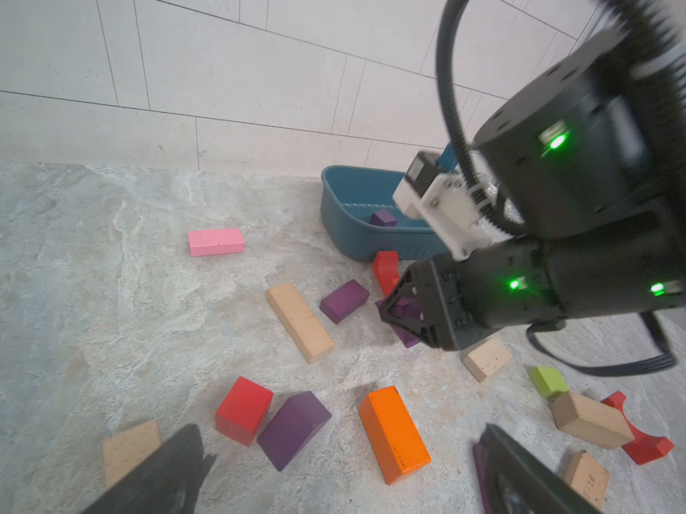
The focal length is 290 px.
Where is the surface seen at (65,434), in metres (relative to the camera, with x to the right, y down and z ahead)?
(-0.186, 0.112, 0.193)

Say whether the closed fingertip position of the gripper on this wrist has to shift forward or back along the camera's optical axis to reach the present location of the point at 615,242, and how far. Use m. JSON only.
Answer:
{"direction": "forward", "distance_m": 0.035}

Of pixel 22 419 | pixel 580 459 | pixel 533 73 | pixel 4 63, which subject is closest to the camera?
pixel 22 419

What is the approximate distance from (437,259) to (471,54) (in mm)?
556

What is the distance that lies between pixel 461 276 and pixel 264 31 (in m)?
0.435

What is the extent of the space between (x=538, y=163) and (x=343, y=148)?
0.493 m

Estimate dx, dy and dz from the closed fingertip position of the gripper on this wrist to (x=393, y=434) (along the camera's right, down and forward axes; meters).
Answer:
(0.039, 0.077, 0.127)

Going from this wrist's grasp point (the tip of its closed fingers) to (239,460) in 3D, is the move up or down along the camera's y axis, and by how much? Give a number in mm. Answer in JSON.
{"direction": "down", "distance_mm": 83}

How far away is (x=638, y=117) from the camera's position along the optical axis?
10.6 cm

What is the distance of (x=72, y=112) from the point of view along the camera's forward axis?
15.33 inches

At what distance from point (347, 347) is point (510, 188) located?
8.28 inches

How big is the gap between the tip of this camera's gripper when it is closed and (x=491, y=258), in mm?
136

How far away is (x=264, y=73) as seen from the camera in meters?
0.453

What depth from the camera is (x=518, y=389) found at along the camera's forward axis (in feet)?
1.028

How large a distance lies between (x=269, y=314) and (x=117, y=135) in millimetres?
354

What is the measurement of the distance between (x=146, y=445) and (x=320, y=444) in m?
0.118

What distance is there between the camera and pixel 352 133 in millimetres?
571

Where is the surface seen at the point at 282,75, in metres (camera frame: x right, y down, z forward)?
(-0.095, -0.270, 0.465)

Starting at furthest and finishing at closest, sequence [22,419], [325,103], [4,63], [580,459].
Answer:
[325,103], [4,63], [580,459], [22,419]

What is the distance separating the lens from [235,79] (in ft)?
1.448

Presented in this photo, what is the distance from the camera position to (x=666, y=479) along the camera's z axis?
28.4 centimetres

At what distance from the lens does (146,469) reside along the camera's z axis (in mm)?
71

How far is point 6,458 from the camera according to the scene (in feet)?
0.581

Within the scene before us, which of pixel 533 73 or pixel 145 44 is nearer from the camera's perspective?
pixel 145 44

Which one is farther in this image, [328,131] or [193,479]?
[328,131]

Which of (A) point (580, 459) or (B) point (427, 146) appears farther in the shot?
(B) point (427, 146)

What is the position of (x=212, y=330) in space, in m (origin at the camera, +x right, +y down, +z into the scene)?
(-0.124, 0.065, 0.273)
